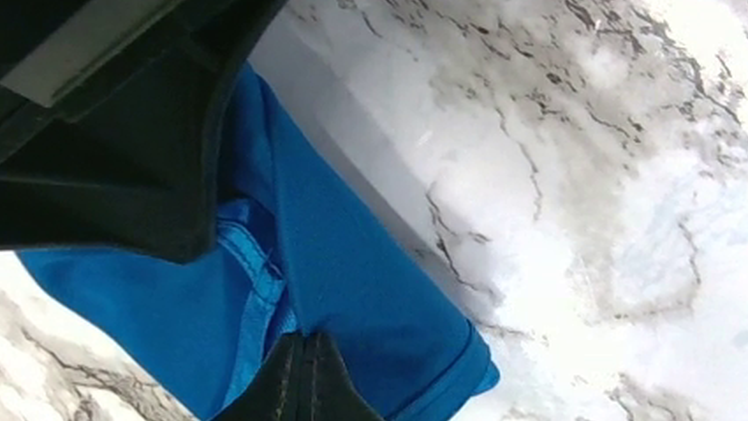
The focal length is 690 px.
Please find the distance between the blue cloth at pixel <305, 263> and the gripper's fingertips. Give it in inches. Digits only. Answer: 0.8
